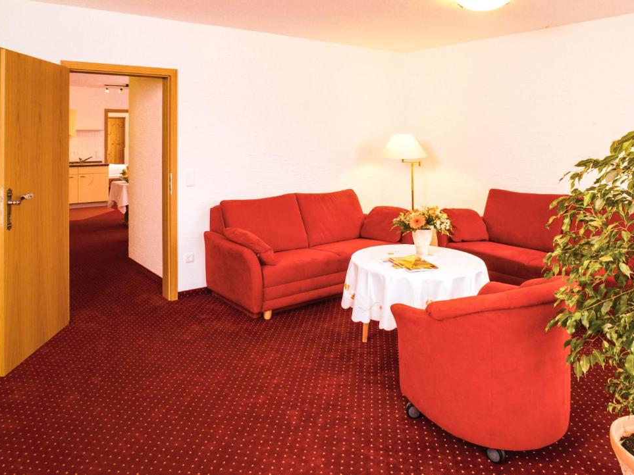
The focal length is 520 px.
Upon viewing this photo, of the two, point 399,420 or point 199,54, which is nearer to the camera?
point 399,420

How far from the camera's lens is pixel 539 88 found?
201 inches

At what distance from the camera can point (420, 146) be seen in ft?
19.3

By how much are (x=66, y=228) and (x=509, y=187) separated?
4206 mm

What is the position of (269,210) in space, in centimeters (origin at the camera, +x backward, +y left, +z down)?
(-503, 46, -26)

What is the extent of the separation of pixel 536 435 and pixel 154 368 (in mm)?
2313

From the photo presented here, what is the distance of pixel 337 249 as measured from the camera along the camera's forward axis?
16.3 feet

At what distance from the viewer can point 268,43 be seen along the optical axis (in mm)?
5185

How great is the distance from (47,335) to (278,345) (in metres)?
1.68

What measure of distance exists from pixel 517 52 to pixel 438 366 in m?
3.92

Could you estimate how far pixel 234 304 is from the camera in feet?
15.3

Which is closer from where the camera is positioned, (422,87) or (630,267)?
(630,267)

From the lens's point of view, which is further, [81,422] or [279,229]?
[279,229]

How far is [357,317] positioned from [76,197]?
8945 millimetres

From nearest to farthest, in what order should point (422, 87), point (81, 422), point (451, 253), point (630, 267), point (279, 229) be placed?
1. point (630, 267)
2. point (81, 422)
3. point (451, 253)
4. point (279, 229)
5. point (422, 87)

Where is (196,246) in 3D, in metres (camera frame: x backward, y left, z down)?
(-5.02, 1.16, 0.09)

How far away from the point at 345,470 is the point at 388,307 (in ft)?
4.13

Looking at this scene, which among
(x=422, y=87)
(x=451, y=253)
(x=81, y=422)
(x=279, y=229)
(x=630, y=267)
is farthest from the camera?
(x=422, y=87)

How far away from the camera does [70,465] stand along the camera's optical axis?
7.82ft

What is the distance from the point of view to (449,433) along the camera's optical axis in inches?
105

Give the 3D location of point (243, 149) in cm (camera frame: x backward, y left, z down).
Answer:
(-517, 73, -87)

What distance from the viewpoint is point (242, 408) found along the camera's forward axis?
294 centimetres

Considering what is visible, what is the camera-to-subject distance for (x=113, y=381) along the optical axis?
10.6 feet
